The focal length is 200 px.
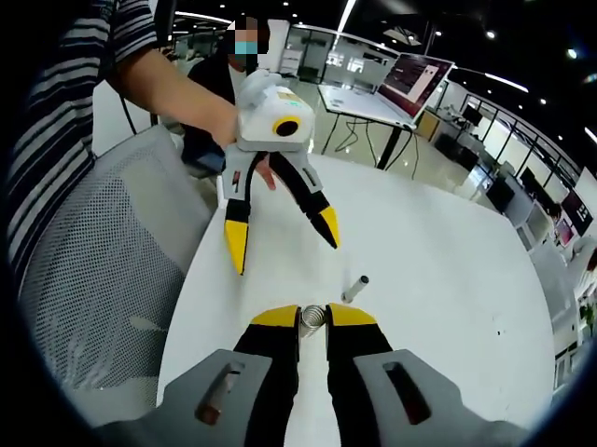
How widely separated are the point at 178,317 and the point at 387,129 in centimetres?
400.2

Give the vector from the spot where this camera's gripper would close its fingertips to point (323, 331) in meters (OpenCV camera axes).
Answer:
(0.015, 0.073, 0.085)

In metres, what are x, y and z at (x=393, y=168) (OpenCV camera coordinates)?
(1.094, -0.661, 2.288)

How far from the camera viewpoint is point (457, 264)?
0.333 m

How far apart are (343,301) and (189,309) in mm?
198

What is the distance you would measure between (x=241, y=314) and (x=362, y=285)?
0.477 ft

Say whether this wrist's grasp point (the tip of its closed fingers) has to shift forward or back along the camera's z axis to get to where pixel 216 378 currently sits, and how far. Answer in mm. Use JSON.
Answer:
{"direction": "back", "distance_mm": 82}

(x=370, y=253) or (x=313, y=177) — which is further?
(x=370, y=253)

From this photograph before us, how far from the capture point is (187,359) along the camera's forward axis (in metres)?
0.148

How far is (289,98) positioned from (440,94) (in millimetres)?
5735

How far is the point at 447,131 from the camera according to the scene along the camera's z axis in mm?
3416

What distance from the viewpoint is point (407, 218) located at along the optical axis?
0.401 m

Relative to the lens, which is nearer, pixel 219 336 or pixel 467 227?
pixel 219 336

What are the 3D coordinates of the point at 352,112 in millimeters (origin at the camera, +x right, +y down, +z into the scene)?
(112, -270, 433)

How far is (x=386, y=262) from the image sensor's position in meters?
0.304

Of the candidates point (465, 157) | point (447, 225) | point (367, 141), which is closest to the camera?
point (447, 225)

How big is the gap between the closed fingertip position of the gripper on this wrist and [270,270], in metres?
0.142

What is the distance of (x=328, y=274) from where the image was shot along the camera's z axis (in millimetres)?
271

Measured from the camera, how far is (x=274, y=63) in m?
3.534

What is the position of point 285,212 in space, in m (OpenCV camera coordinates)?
(-0.036, -0.012, 0.338)

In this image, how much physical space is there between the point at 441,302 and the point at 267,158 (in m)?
0.361

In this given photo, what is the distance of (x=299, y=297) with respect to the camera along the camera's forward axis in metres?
0.238

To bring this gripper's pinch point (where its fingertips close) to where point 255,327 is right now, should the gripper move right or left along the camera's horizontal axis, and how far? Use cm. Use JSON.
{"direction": "left", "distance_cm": 2.8}

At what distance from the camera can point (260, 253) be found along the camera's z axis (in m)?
0.272

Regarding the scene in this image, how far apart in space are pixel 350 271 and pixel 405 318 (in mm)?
114

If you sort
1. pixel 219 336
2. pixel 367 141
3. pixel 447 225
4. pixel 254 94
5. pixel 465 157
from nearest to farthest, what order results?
pixel 254 94
pixel 219 336
pixel 447 225
pixel 367 141
pixel 465 157
